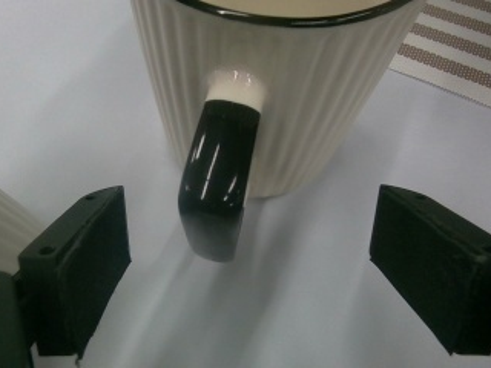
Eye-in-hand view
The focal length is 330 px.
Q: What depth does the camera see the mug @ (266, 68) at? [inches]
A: 3.2
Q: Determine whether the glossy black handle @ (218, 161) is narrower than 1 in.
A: yes
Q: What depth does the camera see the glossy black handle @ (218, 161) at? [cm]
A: 7.4
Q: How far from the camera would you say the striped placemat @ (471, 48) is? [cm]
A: 20.1
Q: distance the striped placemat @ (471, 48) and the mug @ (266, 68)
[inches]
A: 7.7
